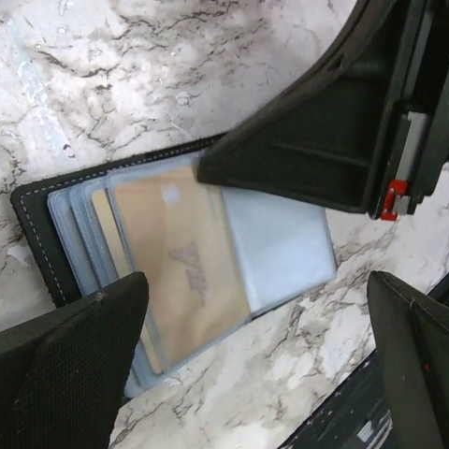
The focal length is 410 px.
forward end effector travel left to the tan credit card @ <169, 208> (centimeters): 5
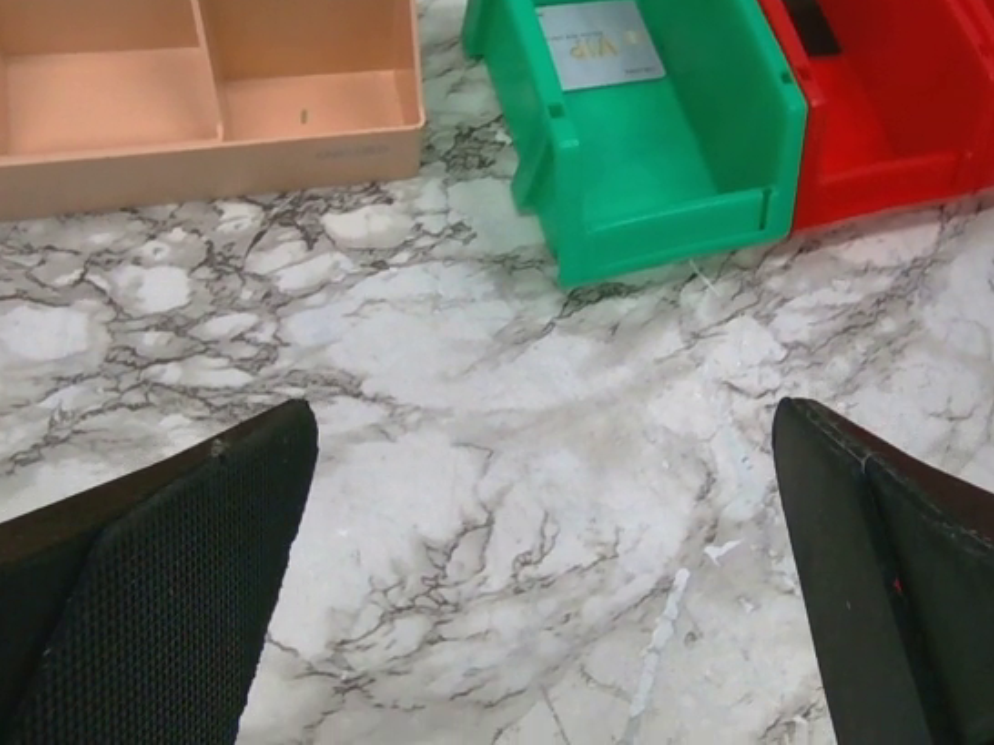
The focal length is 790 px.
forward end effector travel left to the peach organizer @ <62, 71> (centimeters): 21
